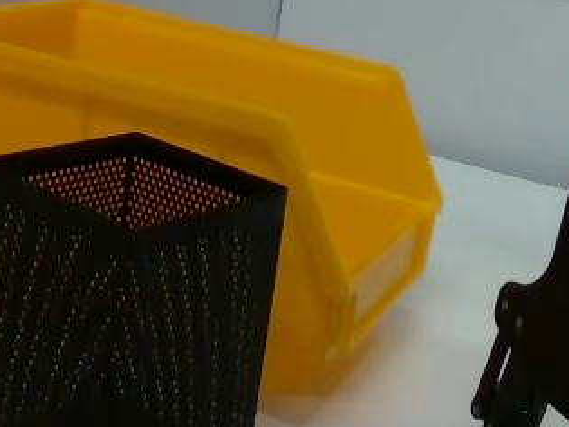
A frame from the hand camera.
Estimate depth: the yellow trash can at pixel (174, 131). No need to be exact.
About 427 mm from the camera.

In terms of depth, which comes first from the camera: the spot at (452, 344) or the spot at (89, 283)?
The spot at (89, 283), by the look of it.

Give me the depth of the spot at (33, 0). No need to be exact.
I'd estimate 593 mm.

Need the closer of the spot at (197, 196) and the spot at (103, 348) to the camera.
The spot at (103, 348) is closest.

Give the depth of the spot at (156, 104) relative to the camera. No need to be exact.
It's about 422 mm away.

